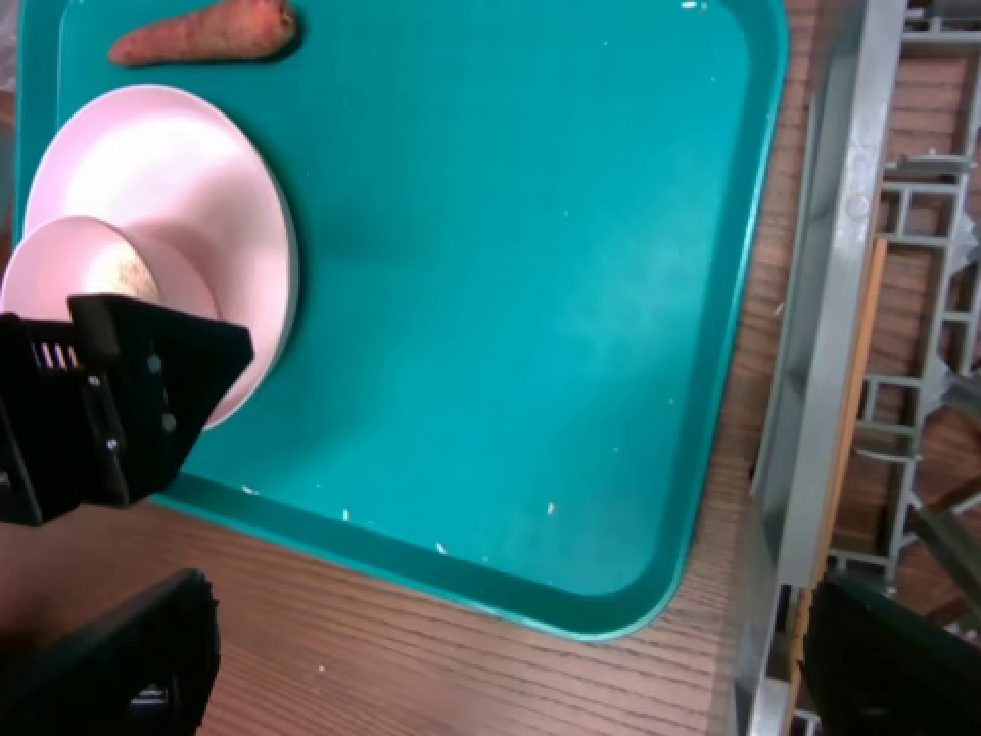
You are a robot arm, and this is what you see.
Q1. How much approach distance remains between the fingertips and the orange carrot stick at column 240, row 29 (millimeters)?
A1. 279 millimeters

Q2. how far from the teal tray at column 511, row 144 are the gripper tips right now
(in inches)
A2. 9.8 inches

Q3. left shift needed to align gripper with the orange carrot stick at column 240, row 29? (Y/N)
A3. Y

